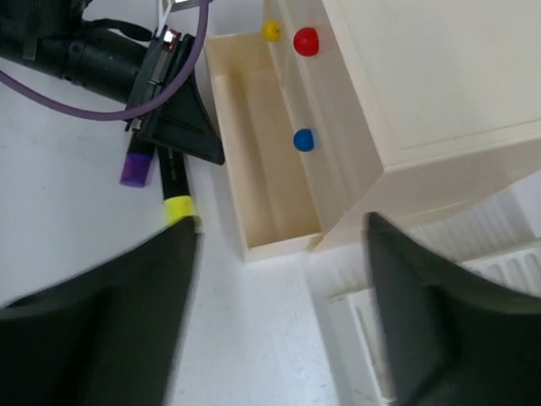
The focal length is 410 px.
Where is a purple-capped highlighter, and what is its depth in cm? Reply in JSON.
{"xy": [140, 150], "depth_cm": 42.3}
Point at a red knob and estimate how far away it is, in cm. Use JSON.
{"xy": [306, 39], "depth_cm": 26.3}
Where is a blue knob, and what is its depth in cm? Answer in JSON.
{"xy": [304, 139], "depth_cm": 32.6}
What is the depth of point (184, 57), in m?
0.352
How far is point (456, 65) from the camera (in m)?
0.225
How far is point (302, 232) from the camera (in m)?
0.424
